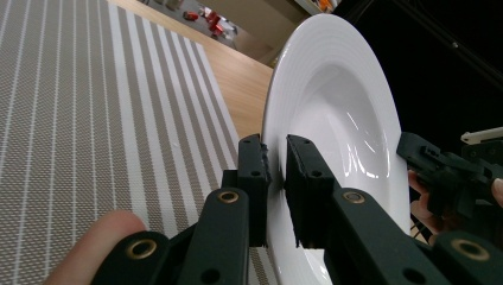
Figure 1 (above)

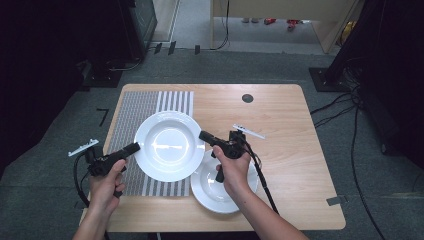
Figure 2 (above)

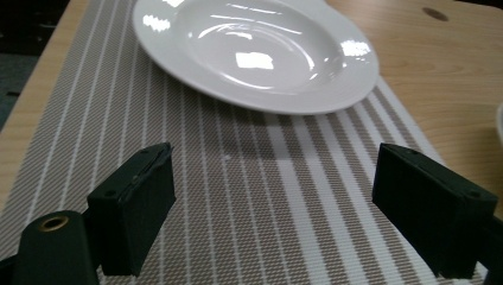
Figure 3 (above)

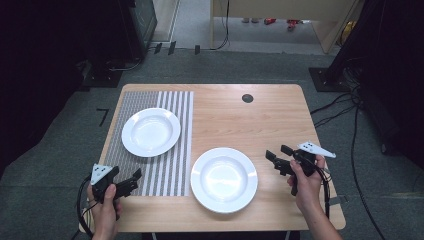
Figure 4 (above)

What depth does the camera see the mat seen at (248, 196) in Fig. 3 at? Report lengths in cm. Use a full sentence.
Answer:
Looking through the camera, the mat seen at (248, 196) in Fig. 3 is about 16.3 centimetres away.
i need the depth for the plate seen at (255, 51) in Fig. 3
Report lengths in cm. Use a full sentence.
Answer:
The plate seen at (255, 51) in Fig. 3 sits 25.4 centimetres from the camera.
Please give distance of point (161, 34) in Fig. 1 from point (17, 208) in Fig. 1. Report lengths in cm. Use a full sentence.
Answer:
The distance of point (161, 34) in Fig. 1 from point (17, 208) in Fig. 1 is about 29.3 centimetres.
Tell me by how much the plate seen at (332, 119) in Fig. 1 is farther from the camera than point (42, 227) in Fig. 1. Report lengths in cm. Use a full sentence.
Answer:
The plate seen at (332, 119) in Fig. 1 sits deeper in the scene than point (42, 227) in Fig. 1, by 4.5 centimetres.
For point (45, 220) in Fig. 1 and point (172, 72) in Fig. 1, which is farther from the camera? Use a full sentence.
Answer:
Of point (45, 220) in Fig. 1 and point (172, 72) in Fig. 1, the more distant from the viewpoint is point (172, 72) in Fig. 1.
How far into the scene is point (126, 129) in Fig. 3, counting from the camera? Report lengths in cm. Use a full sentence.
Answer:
Along the camera's viewing axis, point (126, 129) in Fig. 3 is 17.5 centimetres out.
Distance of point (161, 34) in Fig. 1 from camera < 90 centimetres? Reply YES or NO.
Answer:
YES
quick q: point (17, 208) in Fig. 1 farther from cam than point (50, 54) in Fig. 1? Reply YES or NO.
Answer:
NO
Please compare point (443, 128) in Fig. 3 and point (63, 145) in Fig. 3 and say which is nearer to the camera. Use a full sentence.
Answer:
Of the two, point (443, 128) in Fig. 3 and point (63, 145) in Fig. 3, the one nearest the camera is point (63, 145) in Fig. 3.
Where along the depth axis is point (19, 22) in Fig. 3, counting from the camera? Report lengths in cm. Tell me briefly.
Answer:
The depth of point (19, 22) in Fig. 3 is 110.5 centimetres.
